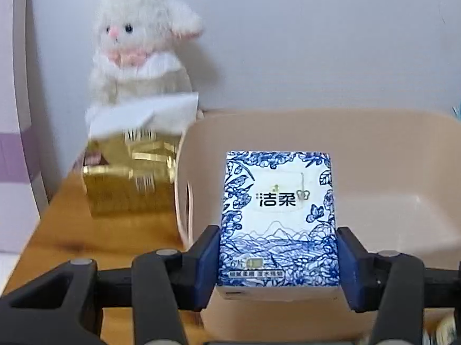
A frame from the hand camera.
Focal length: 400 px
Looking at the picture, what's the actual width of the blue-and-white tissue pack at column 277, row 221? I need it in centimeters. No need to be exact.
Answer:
About 4 cm, judging by the image.
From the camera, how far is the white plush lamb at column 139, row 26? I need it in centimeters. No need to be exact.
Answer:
Approximately 49 cm.
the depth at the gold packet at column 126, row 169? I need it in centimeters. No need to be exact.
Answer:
Somewhere near 40 cm.
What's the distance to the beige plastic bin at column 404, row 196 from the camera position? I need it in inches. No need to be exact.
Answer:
Roughly 19 in from the viewpoint.
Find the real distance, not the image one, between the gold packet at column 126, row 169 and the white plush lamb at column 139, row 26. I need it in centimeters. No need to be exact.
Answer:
roughly 21 cm
